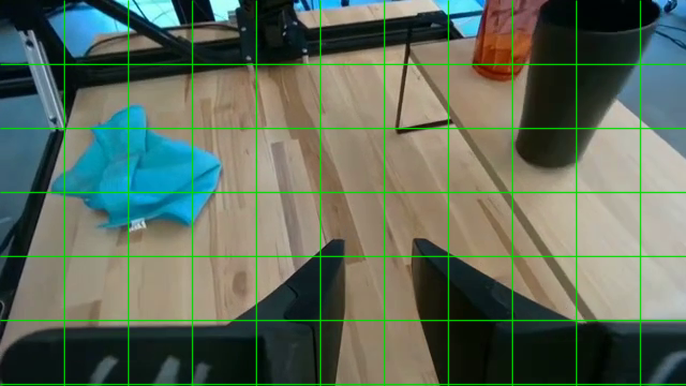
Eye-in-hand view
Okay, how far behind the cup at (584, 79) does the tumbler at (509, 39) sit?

11.0 cm

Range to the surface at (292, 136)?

56.5 cm

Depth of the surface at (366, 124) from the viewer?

58.7 cm

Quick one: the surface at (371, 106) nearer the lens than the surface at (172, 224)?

No

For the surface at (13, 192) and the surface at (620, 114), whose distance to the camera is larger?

The surface at (13, 192)

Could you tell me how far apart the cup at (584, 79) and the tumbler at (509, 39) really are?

13.8 cm

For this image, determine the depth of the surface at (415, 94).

63.7 cm

